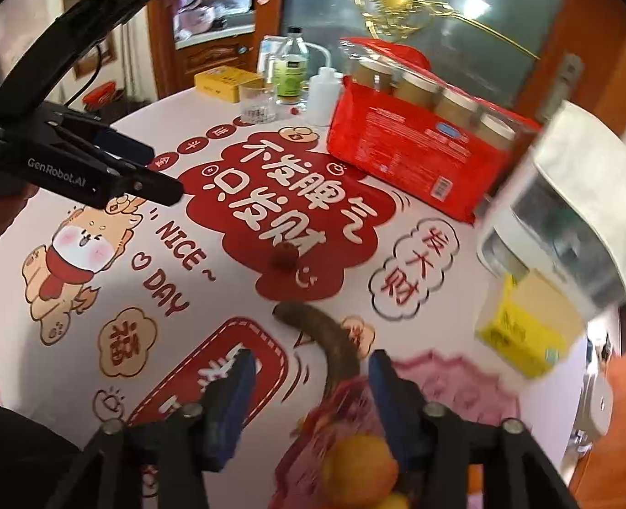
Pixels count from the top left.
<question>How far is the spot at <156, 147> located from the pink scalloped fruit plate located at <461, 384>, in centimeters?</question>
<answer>62.5 cm.</answer>
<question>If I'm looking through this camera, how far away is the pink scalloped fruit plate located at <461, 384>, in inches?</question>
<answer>9.1 in.</answer>
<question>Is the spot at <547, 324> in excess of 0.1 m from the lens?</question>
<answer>Yes.</answer>
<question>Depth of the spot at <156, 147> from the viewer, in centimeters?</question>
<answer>46.7 cm.</answer>
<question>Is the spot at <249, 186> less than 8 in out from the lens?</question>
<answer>No.</answer>
